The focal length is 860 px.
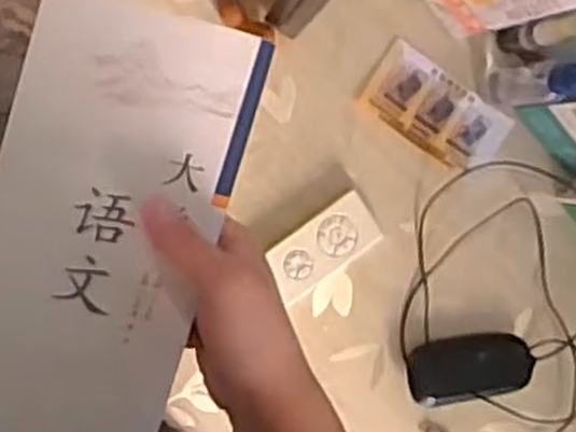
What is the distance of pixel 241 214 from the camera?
73.1 cm

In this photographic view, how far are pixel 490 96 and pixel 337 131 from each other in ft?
0.433

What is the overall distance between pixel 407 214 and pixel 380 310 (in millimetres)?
86

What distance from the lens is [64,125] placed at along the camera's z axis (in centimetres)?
43.2

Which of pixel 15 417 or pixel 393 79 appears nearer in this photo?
pixel 15 417

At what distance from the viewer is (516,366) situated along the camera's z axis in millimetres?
806

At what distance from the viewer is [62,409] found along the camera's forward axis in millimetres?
443

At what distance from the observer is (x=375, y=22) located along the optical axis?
29.79 inches

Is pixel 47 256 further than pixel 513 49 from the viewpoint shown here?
No

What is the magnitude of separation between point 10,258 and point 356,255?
38.3 cm

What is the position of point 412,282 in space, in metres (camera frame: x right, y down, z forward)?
(0.103, 0.059, 0.791)

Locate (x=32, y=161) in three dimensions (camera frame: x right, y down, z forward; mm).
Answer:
(-129, -29, 428)

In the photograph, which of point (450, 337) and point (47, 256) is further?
point (450, 337)

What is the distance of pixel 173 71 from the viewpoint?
44.7 centimetres

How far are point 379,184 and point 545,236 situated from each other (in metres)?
0.156

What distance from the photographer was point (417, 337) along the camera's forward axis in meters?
0.784

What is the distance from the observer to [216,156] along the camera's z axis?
45.6 centimetres

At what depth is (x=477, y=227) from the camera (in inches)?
31.83

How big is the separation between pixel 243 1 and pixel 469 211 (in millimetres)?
275

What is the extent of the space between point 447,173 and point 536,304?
145mm

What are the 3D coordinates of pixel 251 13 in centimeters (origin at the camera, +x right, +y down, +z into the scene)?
(-3.2, -16.2, 71.5)
